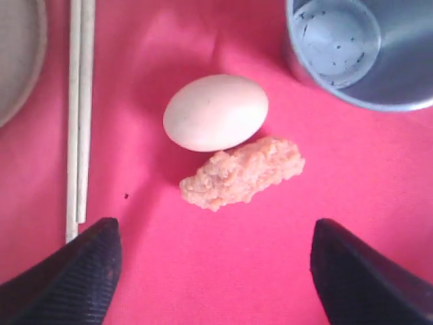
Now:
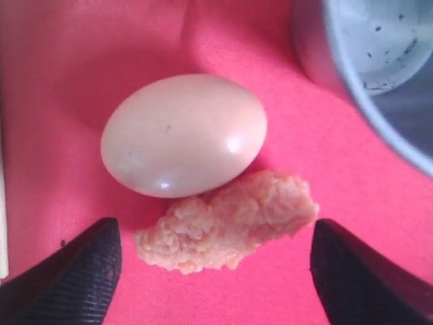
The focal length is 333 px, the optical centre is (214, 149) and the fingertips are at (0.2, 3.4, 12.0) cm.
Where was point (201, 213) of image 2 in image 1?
[227, 159]
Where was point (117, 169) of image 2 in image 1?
[173, 131]
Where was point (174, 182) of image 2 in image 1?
[210, 140]
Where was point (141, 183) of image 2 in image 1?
[188, 141]
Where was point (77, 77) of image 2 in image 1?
[145, 81]
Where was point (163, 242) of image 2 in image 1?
[201, 183]
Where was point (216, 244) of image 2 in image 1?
[237, 181]
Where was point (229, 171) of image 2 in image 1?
[245, 134]
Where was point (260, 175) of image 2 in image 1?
[264, 138]
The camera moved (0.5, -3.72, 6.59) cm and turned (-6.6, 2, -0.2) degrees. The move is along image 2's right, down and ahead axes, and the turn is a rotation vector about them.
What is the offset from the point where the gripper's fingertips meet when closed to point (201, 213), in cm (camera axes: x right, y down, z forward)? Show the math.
In image 1: (227, 159)
Lens distortion: small
With the camera's turn undone = (227, 159) rotated by (6.6, -2, 0.2) degrees = (215, 121)
Parallax in y = 121 - 213 = -92 px
Pixels from centre = 121 - 149 = -28 px
Depth = (focal length * move down - pixels from centre * move ahead) / parallax = (333 * (-3.72) - (-28) * 6.59) / (-92) = (-1238.76 - (-184.52)) / (-92) = -1054.24 / (-92) = 11.5 cm
Right of the camera = (x - centre x) * depth / focal length = (201 - 214) * 11.5 / 333 = -0.4 cm
Down from the camera = (y - centre y) * depth / focal length = (213 - 149) * 11.5 / 333 = 2.2 cm
Offset = (right, down, depth) - fingertips = (-0.4, 2.2, 11.5) - (0.2, 3.4, 12.0) = (-0.6, -1.2, -0.5) cm
Between the fingers? maybe
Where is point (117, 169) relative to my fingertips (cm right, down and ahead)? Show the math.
In image 1: (173, 131)
Lens distortion: small
With the camera's turn undone = (173, 131) rotated by (6.6, -2, 0.2) degrees = (161, 92)
Parallax in y = 92 - 169 = -77 px
Pixels from centre = 92 - 149 = -57 px
Depth = (focal length * move down - pixels from centre * move ahead) / parallax = (333 * (-3.72) - (-57) * 6.59) / (-77) = (-1238.76 - (-375.63)) / (-77) = -863.13 / (-77) = 11.2 cm
Right of the camera = (x - centre x) * depth / focal length = (117 - 214) * 11.2 / 333 = -3.3 cm
Down from the camera = (y - centre y) * depth / focal length = (169 - 149) * 11.2 / 333 = 0.7 cm
Offset = (right, down, depth) - fingertips = (-3.3, 0.7, 11.2) - (0.2, 3.4, 12.0) = (-3.5, -2.7, -0.8) cm
Between the fingers? no
